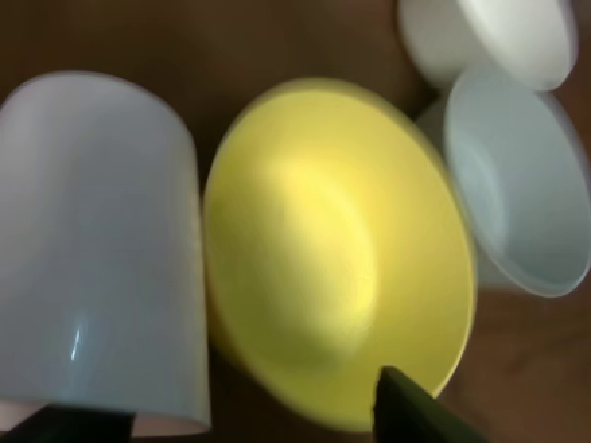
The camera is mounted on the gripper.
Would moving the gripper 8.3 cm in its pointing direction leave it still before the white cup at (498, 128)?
yes
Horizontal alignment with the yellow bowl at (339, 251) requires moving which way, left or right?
right
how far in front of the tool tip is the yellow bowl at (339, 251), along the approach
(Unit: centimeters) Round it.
11
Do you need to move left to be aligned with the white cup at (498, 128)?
no
